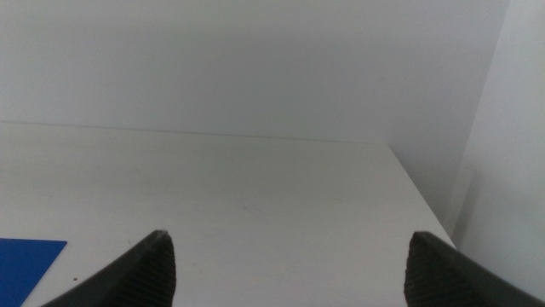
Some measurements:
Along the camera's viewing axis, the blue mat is 36 cm out.
